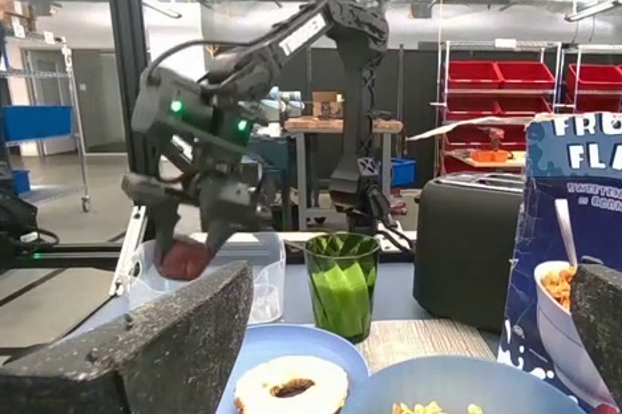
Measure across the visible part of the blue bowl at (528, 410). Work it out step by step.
True size ≈ 15.8 cm
Edges: (350, 397), (566, 397)
Apparent size = 566 − 350 = 216 px
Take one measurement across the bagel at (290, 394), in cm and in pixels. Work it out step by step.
True size ≈ 9.5 cm
Edges: (236, 404), (348, 385)
Apparent size = √((348 − 236)² + (404 − 385)²) = 114 px
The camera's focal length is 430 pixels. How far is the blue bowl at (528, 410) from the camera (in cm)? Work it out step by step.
Depth = focal length × true size ÷ apparent size = 430 × 15.8 ÷ 216 = 31.5 cm
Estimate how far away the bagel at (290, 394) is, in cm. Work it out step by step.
Depth = focal length × true size ÷ apparent size = 430 × 9.5 ÷ 114 = 35.8 cm
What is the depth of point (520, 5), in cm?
477.2
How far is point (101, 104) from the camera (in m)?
4.77
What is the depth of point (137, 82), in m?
0.63
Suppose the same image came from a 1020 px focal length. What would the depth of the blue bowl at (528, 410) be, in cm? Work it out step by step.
Depth = focal length × true size ÷ apparent size = 1020 × 15.8 ÷ 216 = 74.6 cm
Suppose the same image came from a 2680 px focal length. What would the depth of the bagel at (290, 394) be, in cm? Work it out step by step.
Depth = focal length × true size ÷ apparent size = 2680 × 9.5 ÷ 114 = 223.3 cm
